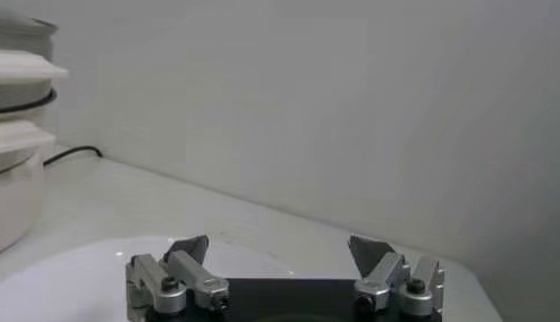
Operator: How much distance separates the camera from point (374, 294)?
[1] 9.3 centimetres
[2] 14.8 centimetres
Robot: 2
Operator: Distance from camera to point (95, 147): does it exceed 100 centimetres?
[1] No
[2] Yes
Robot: 1
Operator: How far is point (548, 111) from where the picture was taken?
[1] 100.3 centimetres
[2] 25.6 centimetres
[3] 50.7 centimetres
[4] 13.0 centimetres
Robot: 3
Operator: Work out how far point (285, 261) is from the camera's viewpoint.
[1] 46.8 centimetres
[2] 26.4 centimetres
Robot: 1
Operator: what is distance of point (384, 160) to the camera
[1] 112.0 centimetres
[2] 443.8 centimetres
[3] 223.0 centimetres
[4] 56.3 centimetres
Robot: 4
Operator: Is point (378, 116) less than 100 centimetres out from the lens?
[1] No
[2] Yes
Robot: 2
